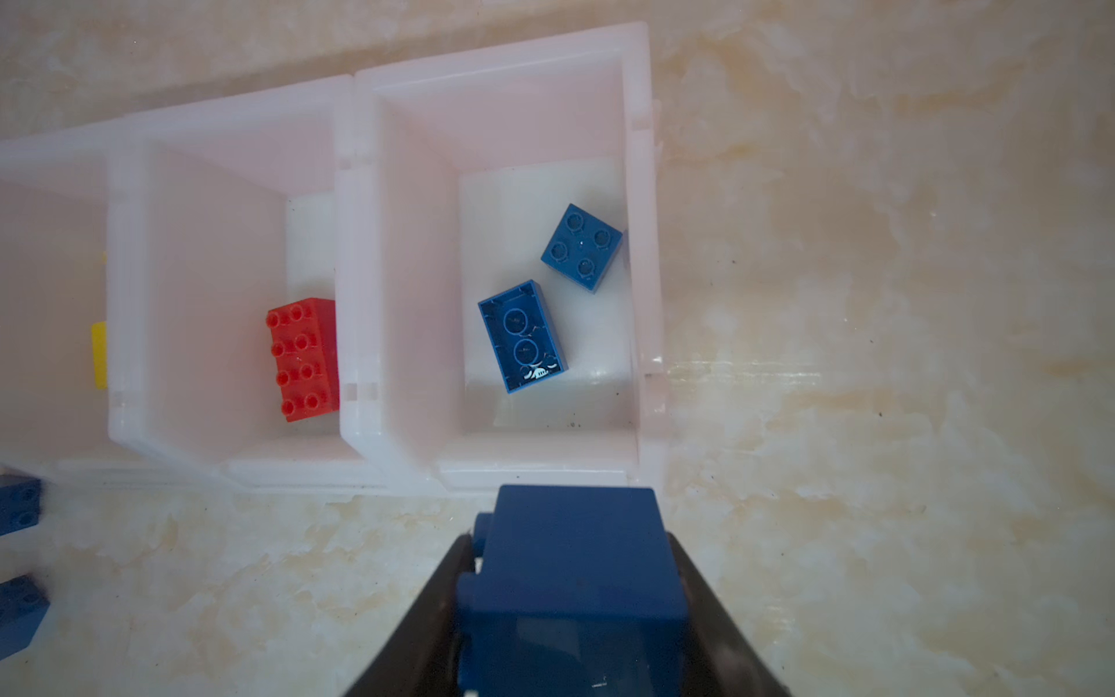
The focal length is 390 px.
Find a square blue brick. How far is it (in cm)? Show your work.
Location: (582, 248)
Endpoints: (554, 232), (610, 264)
Size in pixels = √((610 - 554)² + (264 - 232)²) = 64 px
Actual size ≈ 3.3 cm
Distance from the camera = focal length × actual size / size in pixels = 390 × 3.3 / 64 = 20.1 cm
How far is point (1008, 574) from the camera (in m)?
0.185
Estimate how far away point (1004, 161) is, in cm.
19.0
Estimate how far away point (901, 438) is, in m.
0.194
